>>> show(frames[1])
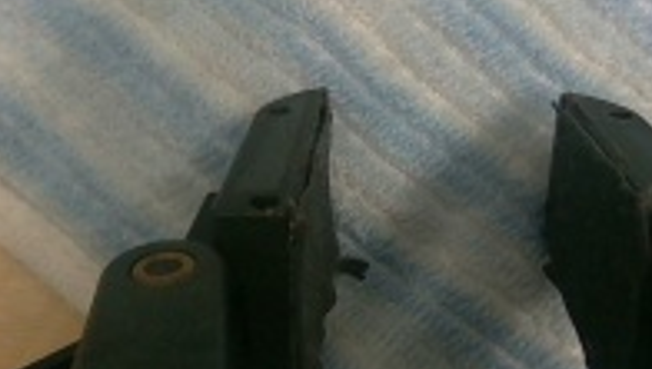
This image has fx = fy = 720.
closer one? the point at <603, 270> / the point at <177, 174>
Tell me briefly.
The point at <603, 270>.
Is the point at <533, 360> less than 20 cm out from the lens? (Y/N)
Y
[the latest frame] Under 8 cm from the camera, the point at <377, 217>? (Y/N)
N
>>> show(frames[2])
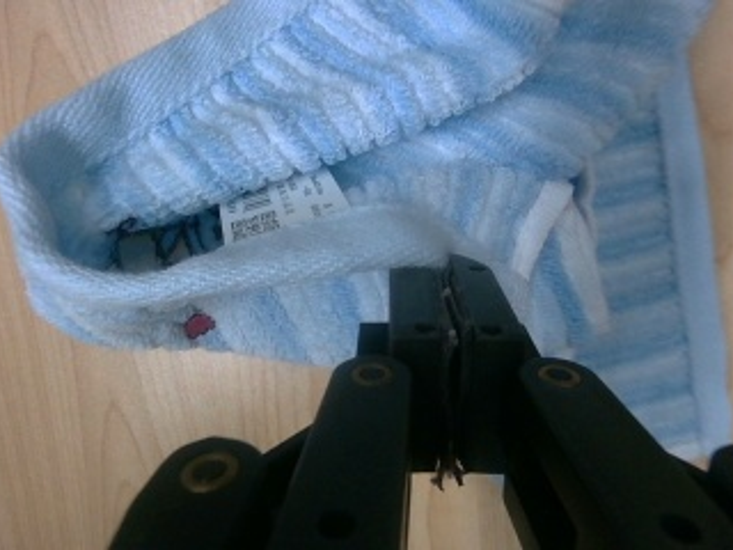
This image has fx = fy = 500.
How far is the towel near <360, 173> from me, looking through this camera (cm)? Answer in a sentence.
I'd say 15.3 cm.
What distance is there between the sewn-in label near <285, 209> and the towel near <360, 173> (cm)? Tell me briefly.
About 2.9 cm apart.
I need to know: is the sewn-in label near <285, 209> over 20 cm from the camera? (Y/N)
N
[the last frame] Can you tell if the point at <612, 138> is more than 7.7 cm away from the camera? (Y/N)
Y
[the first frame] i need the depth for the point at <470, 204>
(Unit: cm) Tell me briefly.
11.5 cm or so.
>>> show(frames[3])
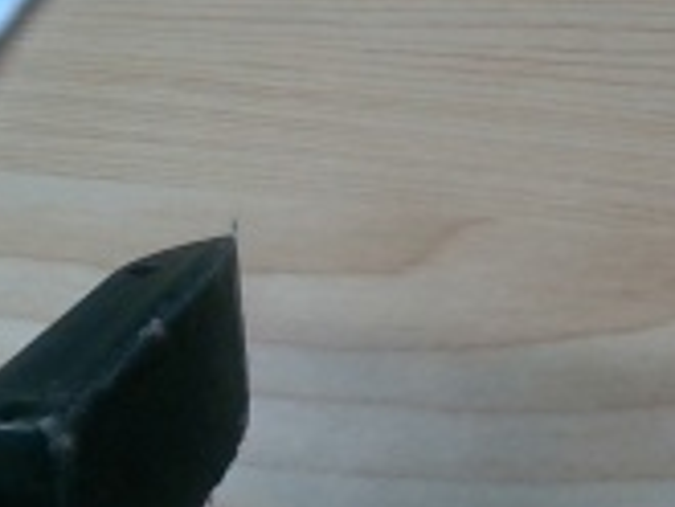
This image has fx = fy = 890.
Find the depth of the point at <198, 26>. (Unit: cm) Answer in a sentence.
That's 19.9 cm.
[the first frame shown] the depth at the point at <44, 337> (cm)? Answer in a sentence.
The point at <44, 337> sits about 11.6 cm away.
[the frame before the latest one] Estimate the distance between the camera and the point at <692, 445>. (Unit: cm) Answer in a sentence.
That's 18.0 cm.
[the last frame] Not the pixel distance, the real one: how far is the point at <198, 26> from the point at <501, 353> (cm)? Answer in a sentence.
The distance is about 10.6 cm.
